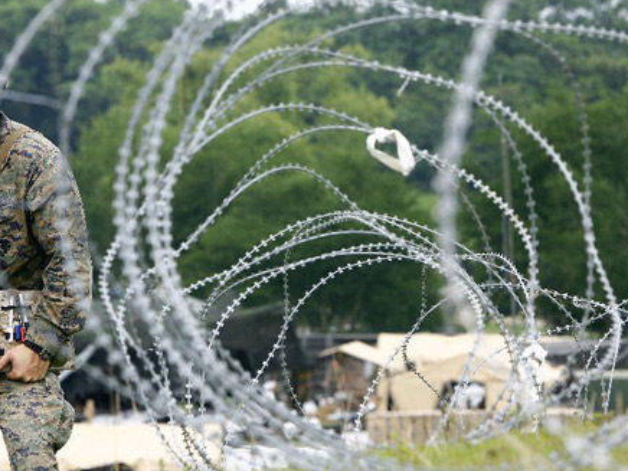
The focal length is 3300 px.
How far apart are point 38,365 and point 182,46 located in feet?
7.46

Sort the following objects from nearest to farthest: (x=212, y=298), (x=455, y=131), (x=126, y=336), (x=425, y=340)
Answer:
(x=455, y=131) → (x=126, y=336) → (x=212, y=298) → (x=425, y=340)

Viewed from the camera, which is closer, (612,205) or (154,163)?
(154,163)

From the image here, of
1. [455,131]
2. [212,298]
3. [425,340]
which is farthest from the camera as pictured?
[425,340]

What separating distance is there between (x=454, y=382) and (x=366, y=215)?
147ft

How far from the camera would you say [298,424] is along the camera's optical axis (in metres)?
8.50

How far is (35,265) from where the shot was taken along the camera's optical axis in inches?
467

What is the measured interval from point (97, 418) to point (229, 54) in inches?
1708

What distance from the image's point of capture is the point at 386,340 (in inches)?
2477

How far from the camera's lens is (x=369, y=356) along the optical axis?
59672 mm

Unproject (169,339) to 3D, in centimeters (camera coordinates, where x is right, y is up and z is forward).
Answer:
(-38, -27, 871)

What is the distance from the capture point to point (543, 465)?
7.90 metres

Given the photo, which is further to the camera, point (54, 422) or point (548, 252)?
point (548, 252)

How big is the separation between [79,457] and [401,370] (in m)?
31.7

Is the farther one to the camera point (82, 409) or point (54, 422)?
point (82, 409)

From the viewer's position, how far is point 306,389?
70883 millimetres

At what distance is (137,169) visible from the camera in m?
9.53

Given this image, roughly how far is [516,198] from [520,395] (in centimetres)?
6711

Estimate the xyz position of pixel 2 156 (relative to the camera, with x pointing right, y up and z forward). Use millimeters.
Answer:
(-1088, 276, 11498)

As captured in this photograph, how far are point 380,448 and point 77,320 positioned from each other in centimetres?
174

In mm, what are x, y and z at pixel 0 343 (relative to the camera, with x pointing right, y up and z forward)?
(-1077, -371, 11327)

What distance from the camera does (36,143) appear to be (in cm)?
1160

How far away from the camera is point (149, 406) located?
9.99 m
